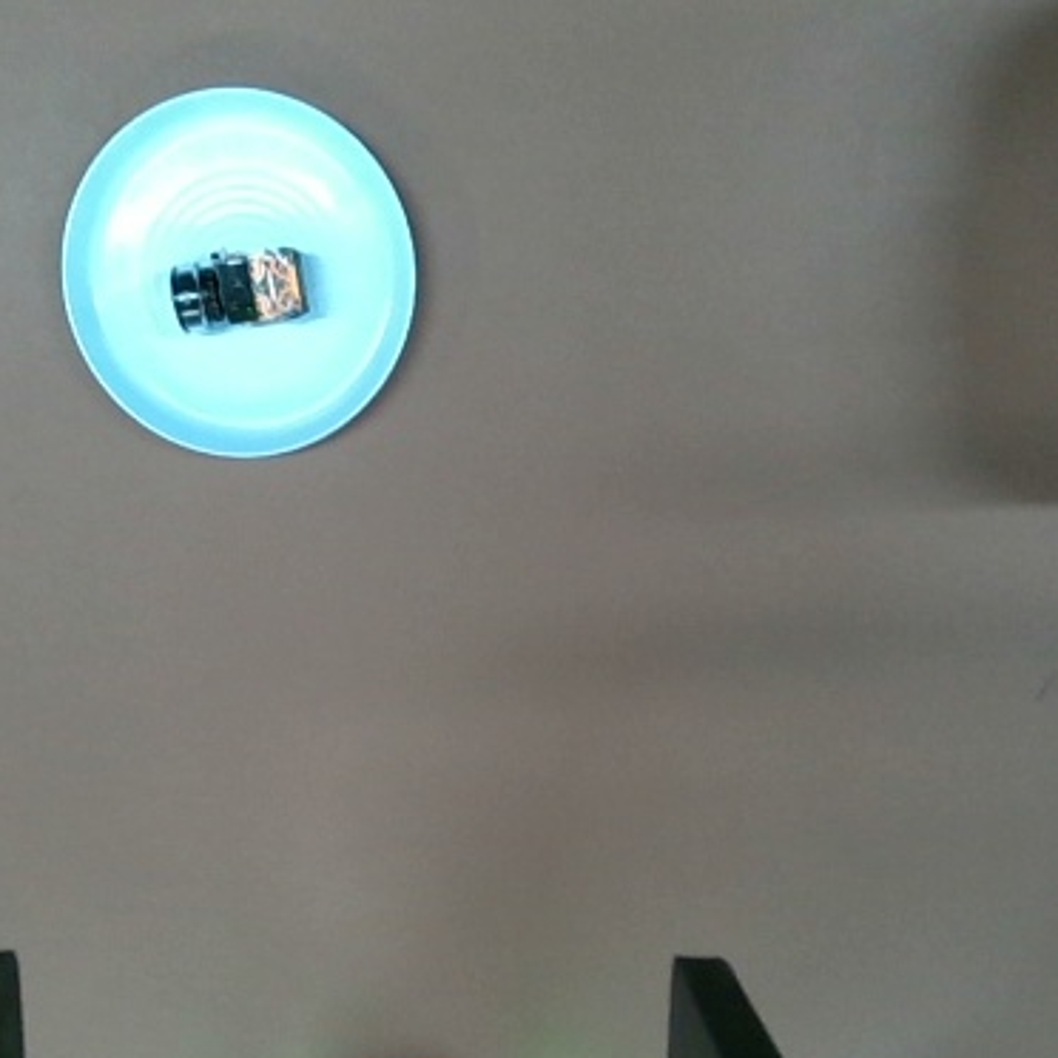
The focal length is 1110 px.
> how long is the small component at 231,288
Maybe 66 mm.
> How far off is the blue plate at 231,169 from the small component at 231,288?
Best guess: 64 mm.
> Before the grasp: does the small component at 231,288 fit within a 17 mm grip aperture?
no
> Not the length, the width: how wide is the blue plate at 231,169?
182 mm, roughly.
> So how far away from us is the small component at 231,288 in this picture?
Around 560 mm.
